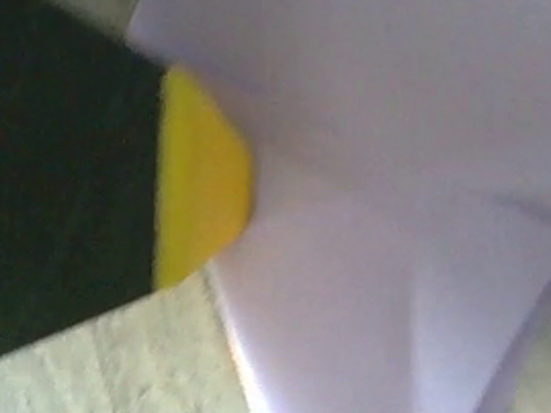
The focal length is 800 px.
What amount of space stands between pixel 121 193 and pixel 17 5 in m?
0.03

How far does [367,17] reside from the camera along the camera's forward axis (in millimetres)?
147

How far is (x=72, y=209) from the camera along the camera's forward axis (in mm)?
116

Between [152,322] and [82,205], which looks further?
[152,322]

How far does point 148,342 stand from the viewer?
0.560 ft

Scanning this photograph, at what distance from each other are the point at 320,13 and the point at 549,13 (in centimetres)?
4.1

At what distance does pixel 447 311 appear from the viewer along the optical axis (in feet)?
0.46

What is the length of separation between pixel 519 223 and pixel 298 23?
0.06 metres

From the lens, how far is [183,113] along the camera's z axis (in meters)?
0.12

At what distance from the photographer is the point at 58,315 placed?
0.377 feet

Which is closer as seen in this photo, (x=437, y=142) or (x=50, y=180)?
(x=50, y=180)

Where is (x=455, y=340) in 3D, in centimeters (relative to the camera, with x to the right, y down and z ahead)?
(3.1, 2.3, 13.9)

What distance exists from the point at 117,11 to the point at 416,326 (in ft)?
0.30

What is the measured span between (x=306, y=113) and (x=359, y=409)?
5.6cm

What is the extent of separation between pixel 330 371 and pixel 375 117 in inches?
1.88

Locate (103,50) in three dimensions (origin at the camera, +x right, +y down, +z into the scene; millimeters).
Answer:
(-26, -23, 118)

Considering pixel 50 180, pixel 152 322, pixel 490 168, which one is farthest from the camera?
pixel 152 322

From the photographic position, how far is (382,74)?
146mm

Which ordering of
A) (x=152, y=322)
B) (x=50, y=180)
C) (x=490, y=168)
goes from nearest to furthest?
(x=50, y=180)
(x=490, y=168)
(x=152, y=322)

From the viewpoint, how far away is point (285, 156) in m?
0.15

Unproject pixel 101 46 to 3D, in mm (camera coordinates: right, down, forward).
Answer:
(-26, -24, 118)

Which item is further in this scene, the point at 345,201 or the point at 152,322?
the point at 152,322

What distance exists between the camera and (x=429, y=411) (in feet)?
0.46
